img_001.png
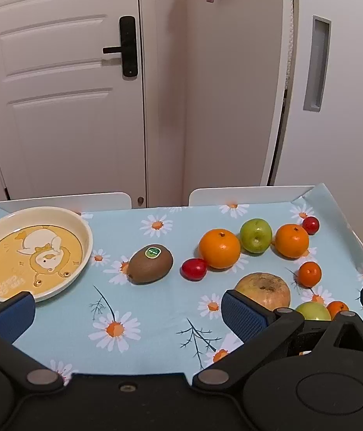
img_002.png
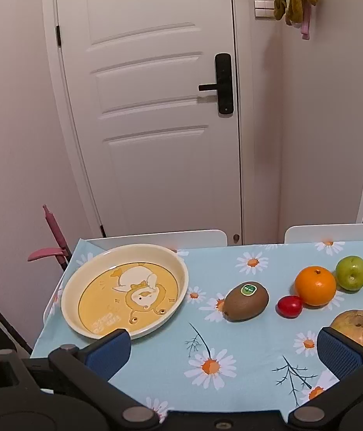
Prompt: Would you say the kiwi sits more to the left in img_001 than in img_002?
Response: yes

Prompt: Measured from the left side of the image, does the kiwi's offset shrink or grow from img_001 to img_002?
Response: grow

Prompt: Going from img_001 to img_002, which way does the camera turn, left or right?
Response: left

